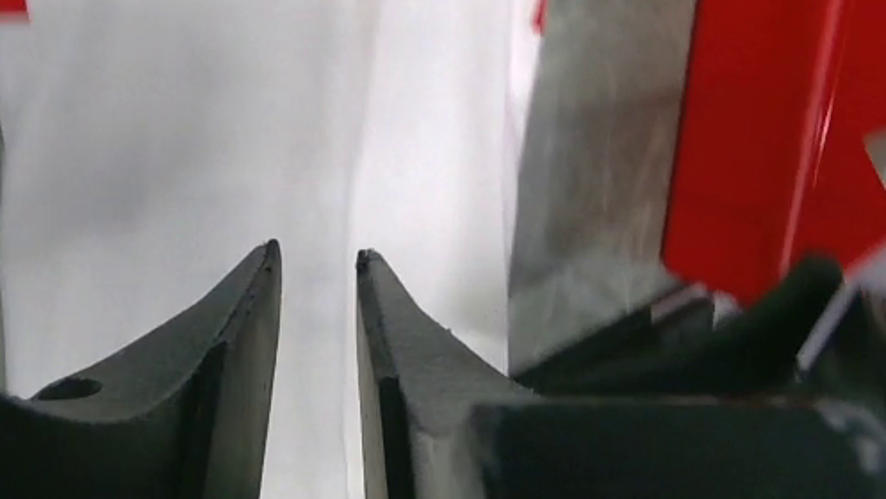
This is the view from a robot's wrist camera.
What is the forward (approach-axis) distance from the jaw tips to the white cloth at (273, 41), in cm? Approx. 10.9 cm.
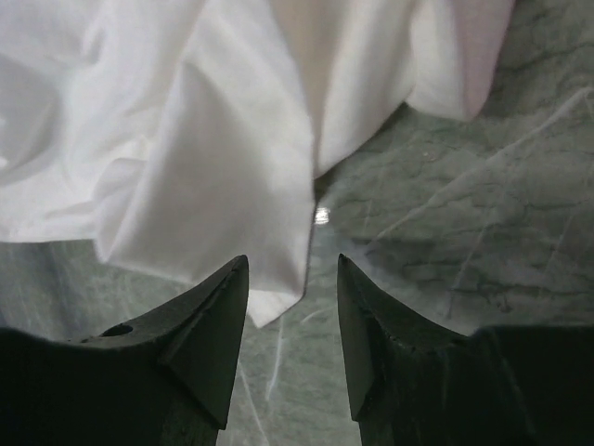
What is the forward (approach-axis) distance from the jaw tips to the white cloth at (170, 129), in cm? Approx. 3.6 cm.
